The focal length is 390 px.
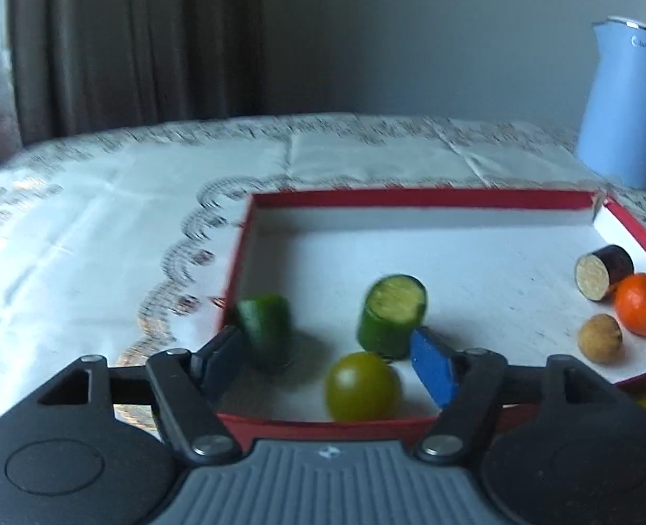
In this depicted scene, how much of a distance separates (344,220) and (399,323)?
0.129 meters

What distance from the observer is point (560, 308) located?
0.229 metres

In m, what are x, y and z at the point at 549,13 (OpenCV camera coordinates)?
(0.636, -0.687, 0.793)

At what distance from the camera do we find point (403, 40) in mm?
1000

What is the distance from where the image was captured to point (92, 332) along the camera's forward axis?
0.697 ft

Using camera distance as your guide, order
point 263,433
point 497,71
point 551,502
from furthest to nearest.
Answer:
1. point 497,71
2. point 263,433
3. point 551,502

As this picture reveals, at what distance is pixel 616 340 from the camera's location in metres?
0.173

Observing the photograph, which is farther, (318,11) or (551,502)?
(318,11)

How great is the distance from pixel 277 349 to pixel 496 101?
111.8 centimetres

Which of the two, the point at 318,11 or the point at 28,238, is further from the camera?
the point at 318,11

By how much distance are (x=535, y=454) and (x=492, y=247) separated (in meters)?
0.253

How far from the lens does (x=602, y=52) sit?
38.7 cm

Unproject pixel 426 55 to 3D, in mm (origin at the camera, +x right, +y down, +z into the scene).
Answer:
(304, -603, 1007)

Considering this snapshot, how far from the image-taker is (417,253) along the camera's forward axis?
27.7 centimetres

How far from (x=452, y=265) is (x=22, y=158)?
64.4cm

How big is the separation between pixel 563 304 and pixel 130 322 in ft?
0.938

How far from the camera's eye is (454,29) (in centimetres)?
93.4

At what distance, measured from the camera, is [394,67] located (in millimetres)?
1057

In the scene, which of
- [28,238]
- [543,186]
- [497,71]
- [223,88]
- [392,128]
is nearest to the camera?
[28,238]

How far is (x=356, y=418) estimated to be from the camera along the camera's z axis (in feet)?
0.513

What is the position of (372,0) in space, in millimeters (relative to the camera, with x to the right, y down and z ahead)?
(145, -766, 958)

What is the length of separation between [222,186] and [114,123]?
536 millimetres

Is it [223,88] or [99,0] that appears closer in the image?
[99,0]
